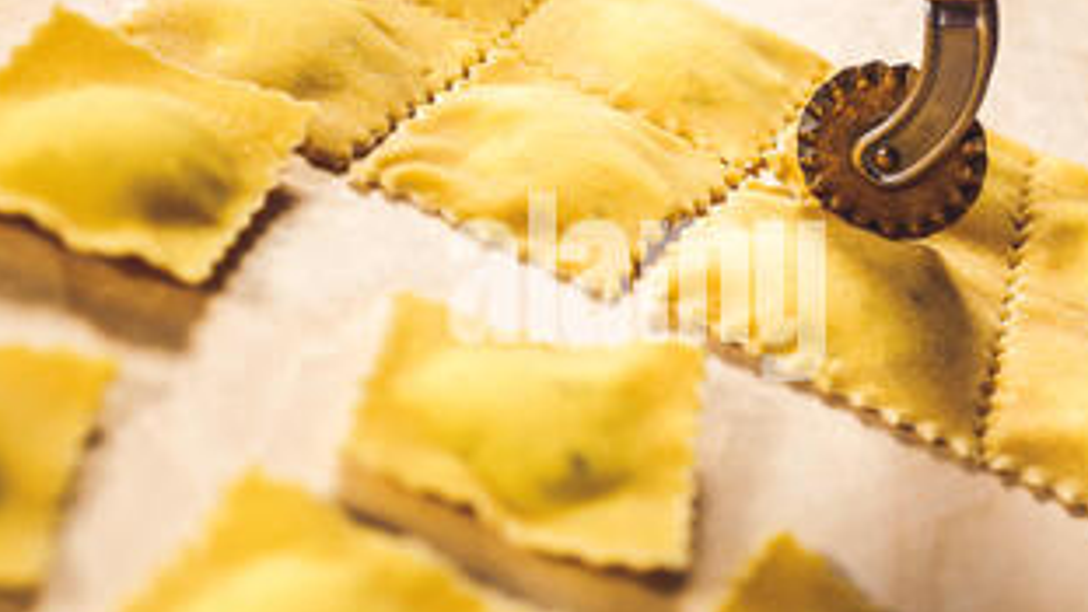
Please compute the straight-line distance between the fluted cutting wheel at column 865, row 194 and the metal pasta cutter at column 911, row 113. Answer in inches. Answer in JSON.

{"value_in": 0.7}

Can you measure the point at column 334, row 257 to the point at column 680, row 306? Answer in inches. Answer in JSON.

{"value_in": 2.2}

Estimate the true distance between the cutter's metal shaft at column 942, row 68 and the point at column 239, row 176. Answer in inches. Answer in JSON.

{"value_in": 4.4}

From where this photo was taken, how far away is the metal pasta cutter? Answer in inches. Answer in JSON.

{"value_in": 11.5}

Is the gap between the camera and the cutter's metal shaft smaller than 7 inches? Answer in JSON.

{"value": false}

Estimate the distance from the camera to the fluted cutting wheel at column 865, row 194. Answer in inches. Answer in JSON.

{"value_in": 11.9}

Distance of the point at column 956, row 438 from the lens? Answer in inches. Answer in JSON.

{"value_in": 11.3}

